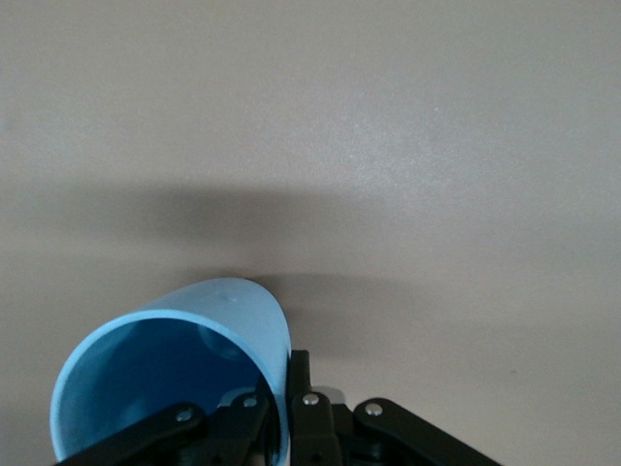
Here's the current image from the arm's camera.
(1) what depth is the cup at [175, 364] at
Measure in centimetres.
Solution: 19.2
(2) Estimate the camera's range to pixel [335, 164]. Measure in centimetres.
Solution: 21.1
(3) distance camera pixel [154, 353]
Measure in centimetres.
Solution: 18.0
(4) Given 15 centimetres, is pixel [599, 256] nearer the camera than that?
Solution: no
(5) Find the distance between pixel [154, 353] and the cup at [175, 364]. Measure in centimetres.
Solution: 1.6
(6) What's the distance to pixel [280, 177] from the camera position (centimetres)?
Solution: 21.2
